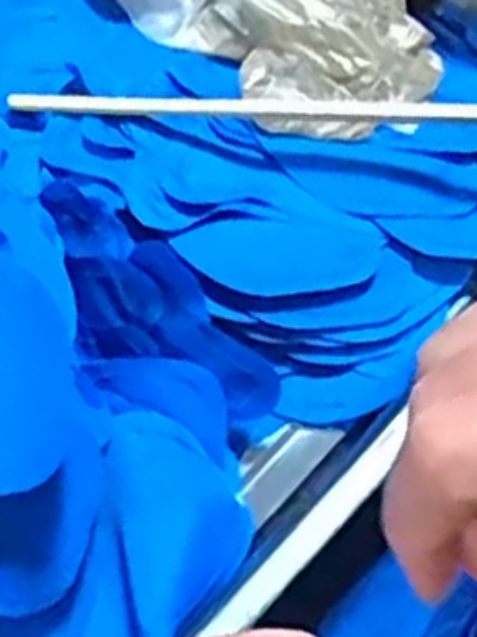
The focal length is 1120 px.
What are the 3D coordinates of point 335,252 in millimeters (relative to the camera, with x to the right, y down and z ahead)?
(34, -23, 395)

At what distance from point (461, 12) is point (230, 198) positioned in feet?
0.413

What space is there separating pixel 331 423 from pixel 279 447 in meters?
0.020

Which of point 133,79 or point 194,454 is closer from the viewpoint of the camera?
point 194,454

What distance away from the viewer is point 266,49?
1.376ft

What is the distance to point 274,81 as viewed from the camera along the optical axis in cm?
41.5

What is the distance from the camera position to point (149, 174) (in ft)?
1.281

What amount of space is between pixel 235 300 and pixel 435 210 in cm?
8.2

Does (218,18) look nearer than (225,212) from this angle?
No

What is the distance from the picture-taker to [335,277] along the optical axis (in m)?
0.394

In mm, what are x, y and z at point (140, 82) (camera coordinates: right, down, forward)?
(-37, -89, 416)

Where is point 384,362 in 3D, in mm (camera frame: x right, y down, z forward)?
(51, 15, 394)

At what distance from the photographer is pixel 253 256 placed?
1.276ft

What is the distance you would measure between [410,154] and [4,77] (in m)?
0.156

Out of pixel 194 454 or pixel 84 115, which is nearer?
pixel 194 454

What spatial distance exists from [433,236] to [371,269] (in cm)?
2.5

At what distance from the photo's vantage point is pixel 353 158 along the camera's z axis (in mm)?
406

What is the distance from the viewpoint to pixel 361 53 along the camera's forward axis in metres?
0.414

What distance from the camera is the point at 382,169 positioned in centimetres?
40.7

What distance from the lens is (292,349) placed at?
389mm

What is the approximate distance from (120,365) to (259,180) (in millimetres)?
85
